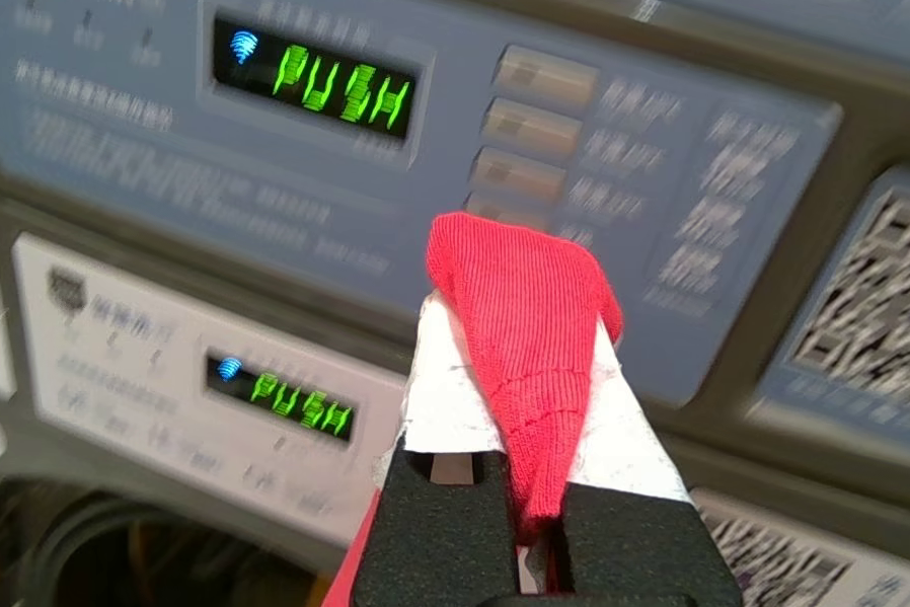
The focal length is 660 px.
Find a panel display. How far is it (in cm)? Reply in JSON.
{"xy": [296, 72], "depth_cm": 21.1}
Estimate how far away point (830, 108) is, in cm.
17.5
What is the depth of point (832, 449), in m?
0.226
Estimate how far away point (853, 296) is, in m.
0.198
